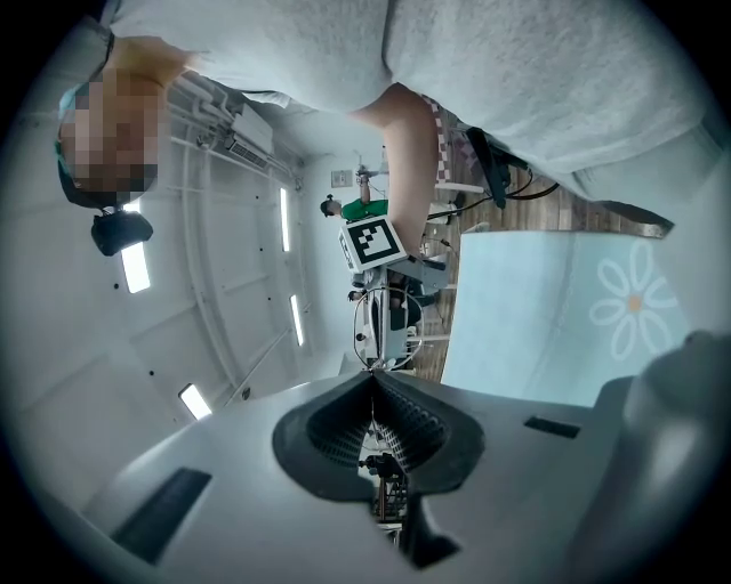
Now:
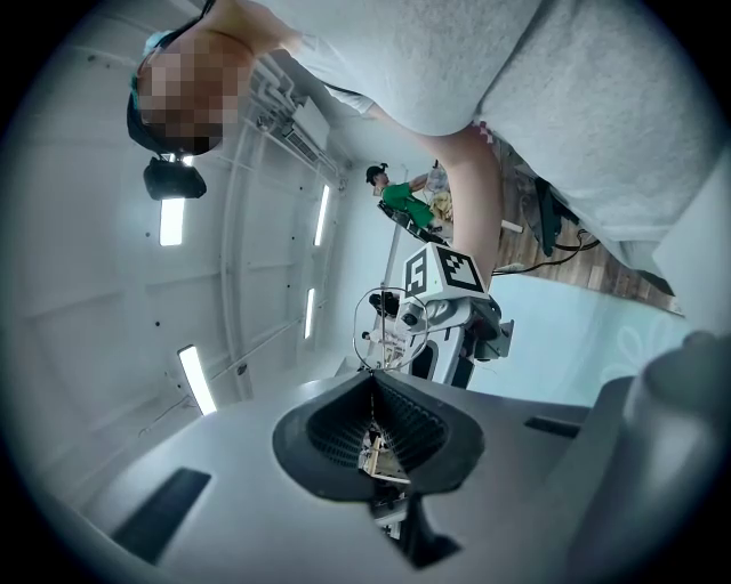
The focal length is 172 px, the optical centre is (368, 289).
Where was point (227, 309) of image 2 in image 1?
[215, 338]
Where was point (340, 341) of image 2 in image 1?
[336, 339]
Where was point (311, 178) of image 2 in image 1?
[265, 185]
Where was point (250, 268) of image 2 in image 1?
[226, 291]
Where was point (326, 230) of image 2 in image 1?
[292, 234]
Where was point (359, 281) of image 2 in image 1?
[338, 276]
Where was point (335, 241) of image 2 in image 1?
[304, 242]
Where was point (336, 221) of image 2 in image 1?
[300, 222]
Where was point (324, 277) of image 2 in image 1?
[303, 281]
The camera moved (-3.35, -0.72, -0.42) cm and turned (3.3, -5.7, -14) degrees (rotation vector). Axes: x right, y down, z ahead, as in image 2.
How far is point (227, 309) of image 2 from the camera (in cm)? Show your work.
In image 1: (215, 338)
Lens distortion: too large to triangulate
Depth by eye ~ 238.2 cm
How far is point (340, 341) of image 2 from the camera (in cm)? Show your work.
In image 1: (336, 339)
Lens distortion: small
With the camera's turn undone = (336, 339) rotated by (-3.3, 5.7, 14) degrees = (341, 342)
Parallax in x = 341 - 340 = 1 px, too small to triangulate
Depth by eye ~ 522.8 cm
